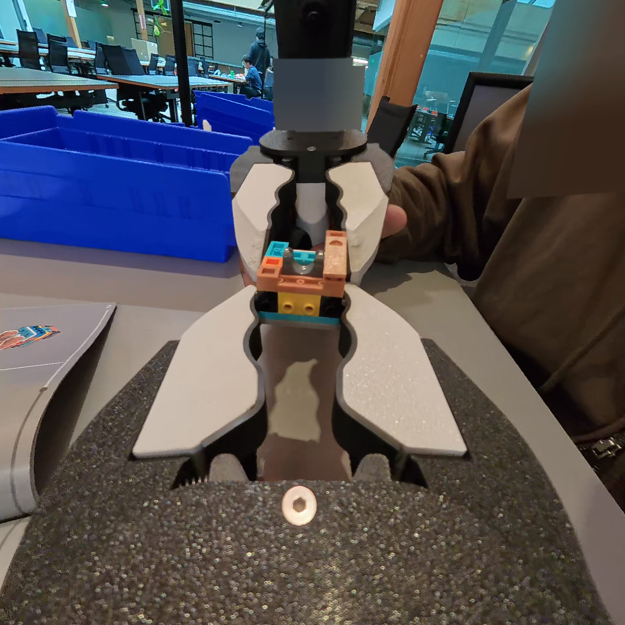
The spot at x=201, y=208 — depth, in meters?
~0.286 meters

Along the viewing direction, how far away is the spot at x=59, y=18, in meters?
~4.599 meters

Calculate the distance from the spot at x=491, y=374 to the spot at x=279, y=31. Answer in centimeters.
~29.8 centimeters

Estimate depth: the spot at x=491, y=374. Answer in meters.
~0.267 meters

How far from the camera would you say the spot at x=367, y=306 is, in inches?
~4.3 inches

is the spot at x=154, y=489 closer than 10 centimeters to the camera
yep

